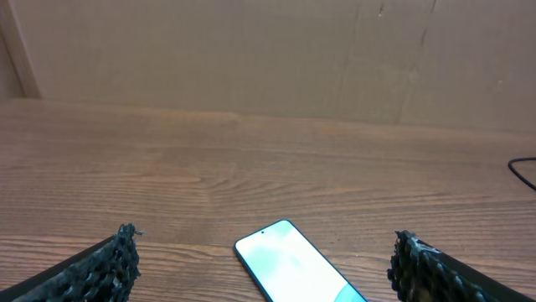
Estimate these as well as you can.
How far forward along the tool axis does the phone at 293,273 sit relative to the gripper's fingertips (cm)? 11.7 centimetres forward.
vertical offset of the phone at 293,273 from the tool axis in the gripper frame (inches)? It's 6.0 inches down.
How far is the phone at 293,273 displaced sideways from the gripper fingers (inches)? My estimate is 1.0 inches right.
